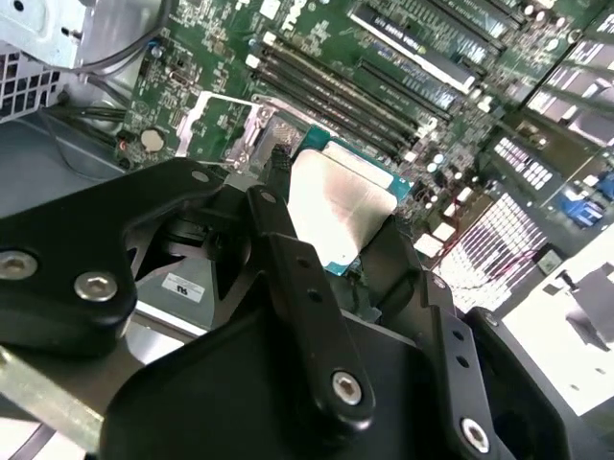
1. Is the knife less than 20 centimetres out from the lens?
not visible
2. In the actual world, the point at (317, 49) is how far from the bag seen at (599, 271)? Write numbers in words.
bag not visible
3. The point at (390, 320) or the cpu: which one is farther away from the camera?
the cpu
